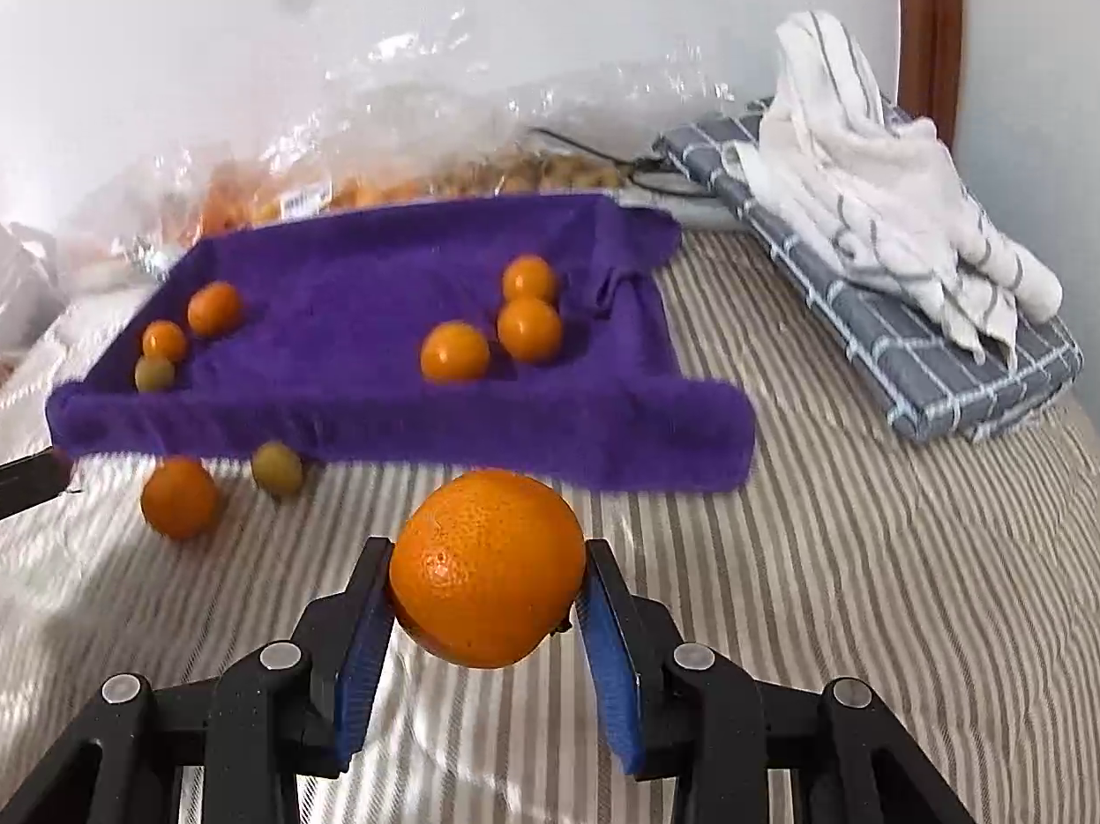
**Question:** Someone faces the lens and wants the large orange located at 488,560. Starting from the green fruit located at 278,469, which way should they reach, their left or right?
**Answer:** left

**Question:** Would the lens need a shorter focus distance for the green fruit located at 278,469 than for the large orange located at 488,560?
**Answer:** no

